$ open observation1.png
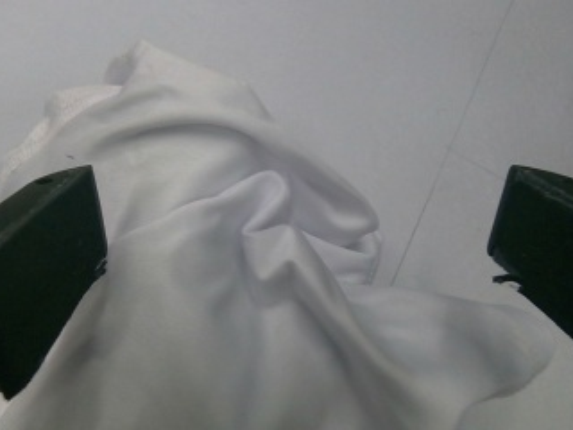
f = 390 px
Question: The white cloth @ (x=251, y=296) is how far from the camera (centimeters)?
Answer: 10.7 centimeters

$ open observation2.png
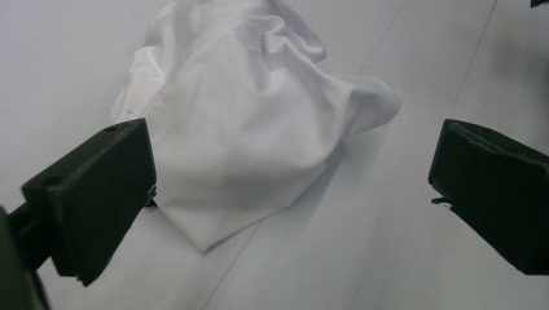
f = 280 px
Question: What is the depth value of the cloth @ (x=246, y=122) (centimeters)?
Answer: 15.3 centimeters

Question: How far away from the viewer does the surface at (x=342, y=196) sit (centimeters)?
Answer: 20.8 centimeters

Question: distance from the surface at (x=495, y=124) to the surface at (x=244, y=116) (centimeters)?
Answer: 25.4 centimeters

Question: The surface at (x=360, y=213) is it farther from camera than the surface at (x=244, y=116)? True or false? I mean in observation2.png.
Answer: true

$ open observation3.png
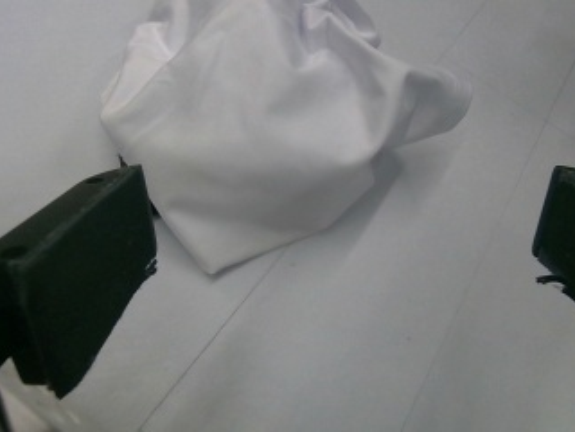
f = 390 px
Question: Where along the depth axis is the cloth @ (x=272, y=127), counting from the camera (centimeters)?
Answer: 16.9 centimeters

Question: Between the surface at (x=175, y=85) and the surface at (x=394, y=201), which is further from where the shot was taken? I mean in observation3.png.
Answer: the surface at (x=394, y=201)

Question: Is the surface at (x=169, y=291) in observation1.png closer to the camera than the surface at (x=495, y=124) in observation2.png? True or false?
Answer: true

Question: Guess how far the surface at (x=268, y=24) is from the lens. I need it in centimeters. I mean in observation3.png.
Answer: 17.9 centimeters

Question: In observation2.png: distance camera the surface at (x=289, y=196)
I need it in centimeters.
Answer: 18.8 centimeters

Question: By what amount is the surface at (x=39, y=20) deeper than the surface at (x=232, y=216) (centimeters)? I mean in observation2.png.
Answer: 5.3 centimeters

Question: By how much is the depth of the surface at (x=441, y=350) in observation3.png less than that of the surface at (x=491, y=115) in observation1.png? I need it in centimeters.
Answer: 3.6 centimeters

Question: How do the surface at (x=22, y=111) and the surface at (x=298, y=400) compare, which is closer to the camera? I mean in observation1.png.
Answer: the surface at (x=298, y=400)

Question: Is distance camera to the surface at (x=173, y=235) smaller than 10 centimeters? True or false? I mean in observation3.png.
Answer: false

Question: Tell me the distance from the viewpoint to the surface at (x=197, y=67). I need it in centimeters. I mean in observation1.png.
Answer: 11.4 centimeters

